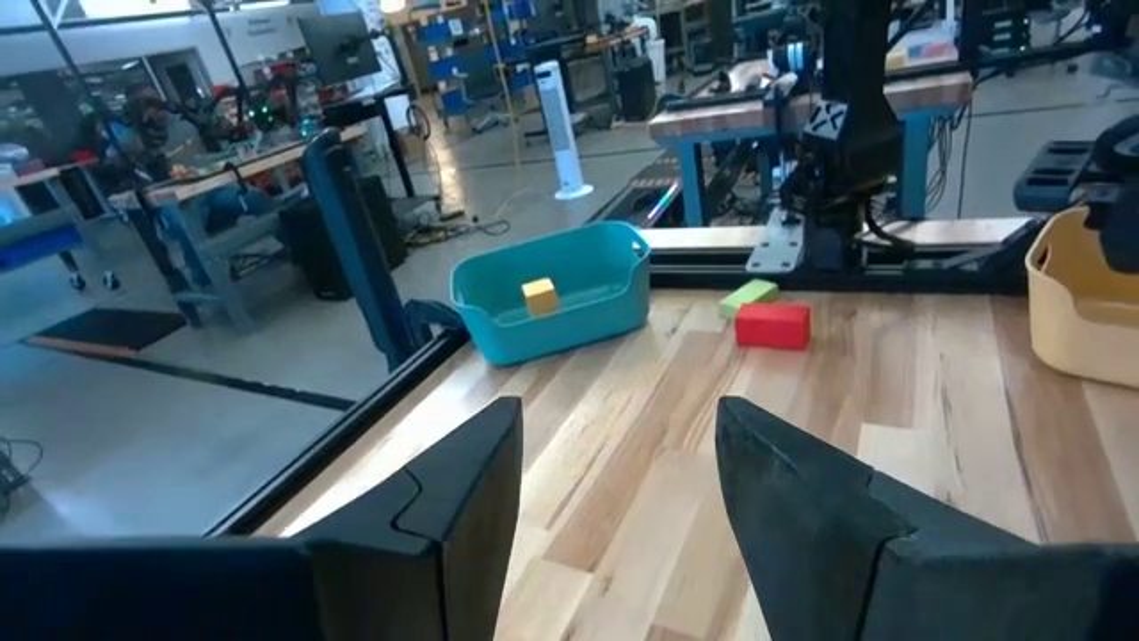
Input: Between the light green block at (760, 291) and the teal bin at (591, 257), which is nearer the lens?
Output: the light green block
Input: Before I do anything, I need to know how wide the teal bin at (591, 257) is.
Output: ~18.7 centimeters
Input: What is the direct line distance between the teal bin at (591, 257) and the yellow cube at (540, 292)?
Output: ~11.8 centimeters
Input: Which one is deeper in the image, the red block at (773, 323) or the yellow cube at (540, 292)?
Output: the yellow cube
